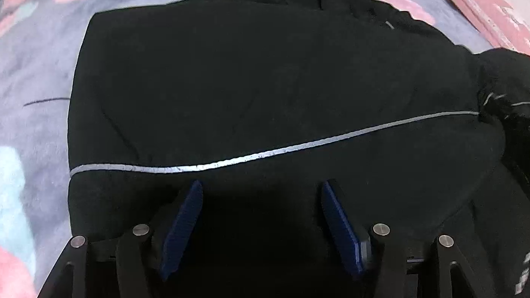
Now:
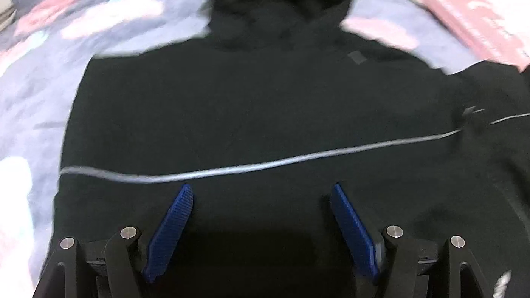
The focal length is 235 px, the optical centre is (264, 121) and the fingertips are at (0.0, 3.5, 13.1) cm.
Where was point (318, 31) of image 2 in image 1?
out of view
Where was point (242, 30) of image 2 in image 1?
out of view
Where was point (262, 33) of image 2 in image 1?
out of view
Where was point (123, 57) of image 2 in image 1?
[134, 10]
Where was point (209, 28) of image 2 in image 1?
out of view
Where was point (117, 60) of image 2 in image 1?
[127, 13]
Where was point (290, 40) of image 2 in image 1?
[321, 5]
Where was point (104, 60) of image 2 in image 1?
[111, 14]
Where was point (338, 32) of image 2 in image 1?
[369, 0]
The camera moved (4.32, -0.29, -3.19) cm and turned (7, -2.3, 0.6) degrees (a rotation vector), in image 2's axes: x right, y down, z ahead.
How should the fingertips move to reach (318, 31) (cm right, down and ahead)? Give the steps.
Match in image 1: out of view, so can't triangulate
Depth ≈ 30.1 cm
Right of the camera ≈ 7.4 cm
Down from the camera ≈ -12.5 cm
From the fingertips = (right, down, depth) - fingertips = (7.4, -12.5, 30.1) - (0.0, 3.5, 13.1) = (7.4, -16.0, 17.0) cm
Between the fingers? no
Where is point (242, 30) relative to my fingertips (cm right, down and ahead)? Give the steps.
Match in image 1: out of view, so can't triangulate
Depth ≈ 27.6 cm
Right of the camera ≈ -2.7 cm
Down from the camera ≈ -11.3 cm
From the fingertips = (right, down, depth) - fingertips = (-2.7, -11.3, 27.6) - (0.0, 3.5, 13.1) = (-2.7, -14.8, 14.5) cm
Between the fingers? no
